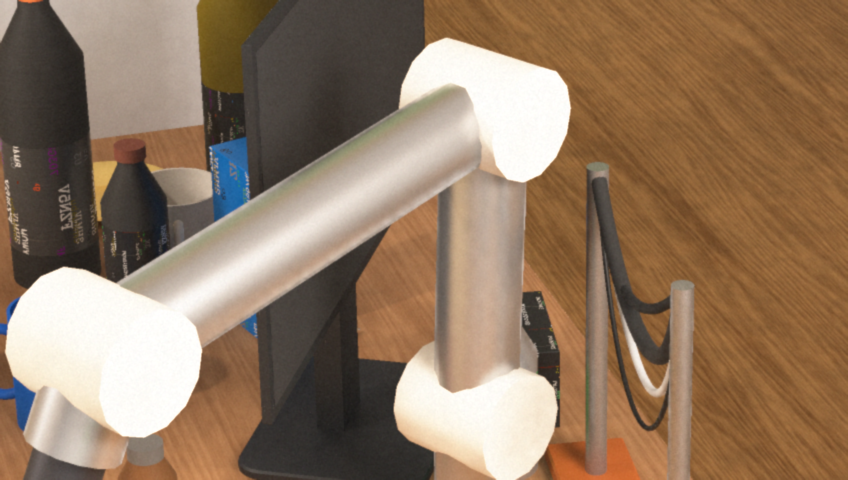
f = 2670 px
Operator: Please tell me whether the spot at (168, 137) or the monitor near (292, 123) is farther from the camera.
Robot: The spot at (168, 137).
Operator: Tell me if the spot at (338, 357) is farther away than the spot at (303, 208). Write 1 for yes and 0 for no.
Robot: 1
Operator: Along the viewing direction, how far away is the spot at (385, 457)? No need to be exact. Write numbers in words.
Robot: Two hundred thirty-two centimetres.
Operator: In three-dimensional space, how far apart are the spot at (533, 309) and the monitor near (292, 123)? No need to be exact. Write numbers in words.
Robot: Forty-two centimetres.
